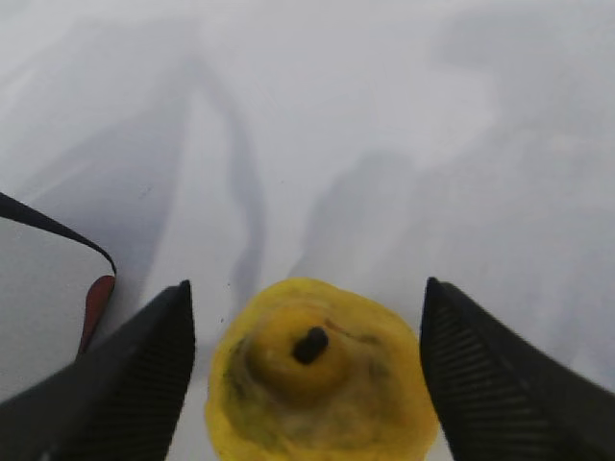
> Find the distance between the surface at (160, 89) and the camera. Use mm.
314
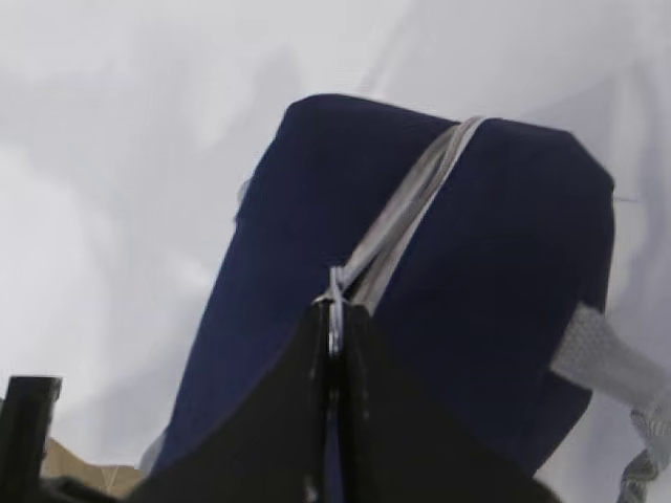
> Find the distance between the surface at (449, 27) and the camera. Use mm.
384
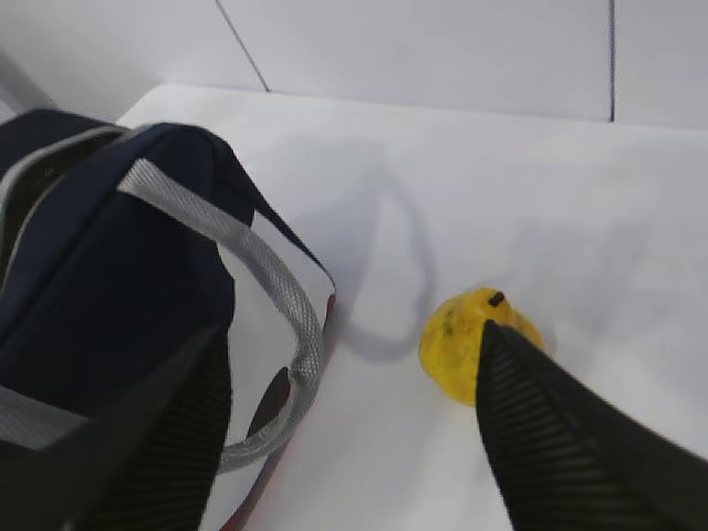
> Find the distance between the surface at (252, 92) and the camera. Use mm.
704
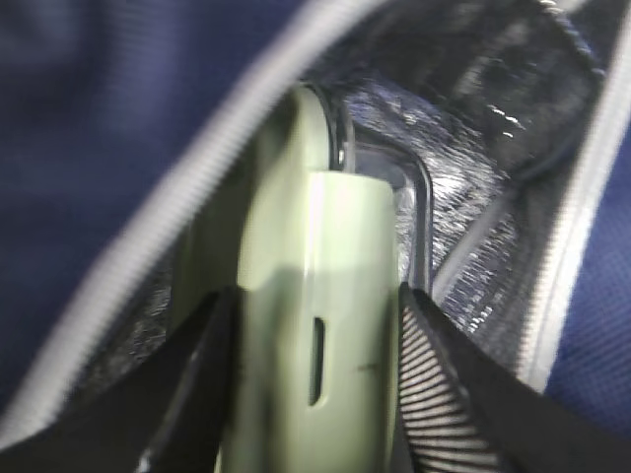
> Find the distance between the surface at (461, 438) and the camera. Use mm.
70
